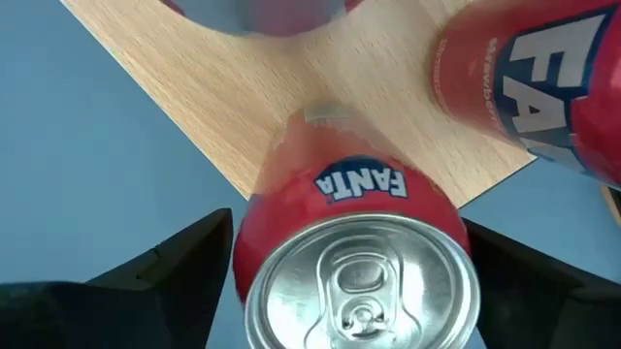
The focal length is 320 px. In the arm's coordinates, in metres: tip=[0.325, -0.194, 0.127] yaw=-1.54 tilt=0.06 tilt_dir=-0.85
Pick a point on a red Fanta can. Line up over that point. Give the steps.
Red Fanta can: at (359, 262)
Spot straight below the gripper: (344, 229)
Gap right in the image ≈ -0.002 m
Gap up in the image ≈ 0.011 m (as if seen from straight overhead; perspective puts the point's pixel below the landing spot)
Image right, in the arm's axes = (cos(yaw), sin(yaw)) = (cos(-1.54), sin(-1.54)) = (0.031, -1.000)
Image up, in the arm's axes = (-sin(yaw), cos(yaw)) = (1.000, 0.031)
Move = gap right × image right + gap up × image up = -0.002 × (0.031, -1.000) + 0.011 × (1.000, 0.031) = (0.011, 0.002) m
New position = tip + move = (0.325, -0.194) + (0.011, 0.002) = (0.336, -0.192) m
Length of the move = √(0.011² + 0.002²) = 0.011 m
Already lined up (within 0.02 m)? 0.011 < 0.02, so yes
